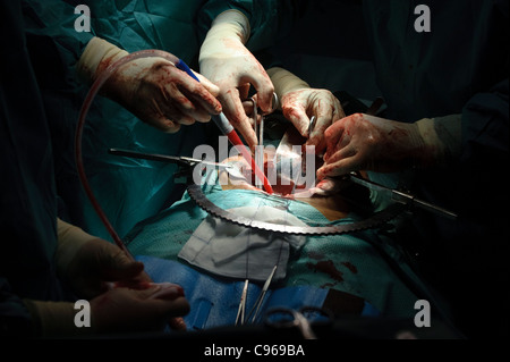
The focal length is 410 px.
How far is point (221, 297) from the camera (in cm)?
74.3
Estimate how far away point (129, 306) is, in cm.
57.3
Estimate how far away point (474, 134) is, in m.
0.686
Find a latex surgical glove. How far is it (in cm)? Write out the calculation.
Pixel: (111, 312)
Opposite edges: (34, 319), (188, 304)
Apparent size = √((188 − 34)² + (319 − 304)²) = 155 px
True size ≈ 21.4 cm
Distance = focal length × true size ÷ apparent size = 410 × 21.4 ÷ 155 = 56.6 cm
